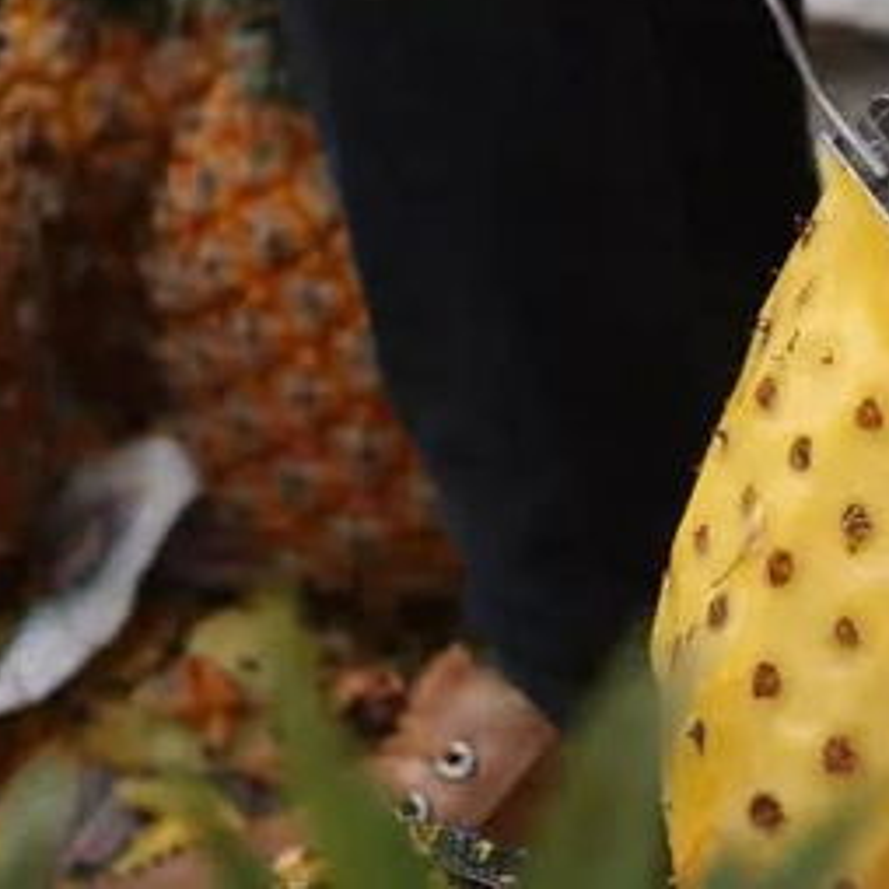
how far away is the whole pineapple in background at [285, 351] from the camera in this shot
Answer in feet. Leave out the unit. 4.0
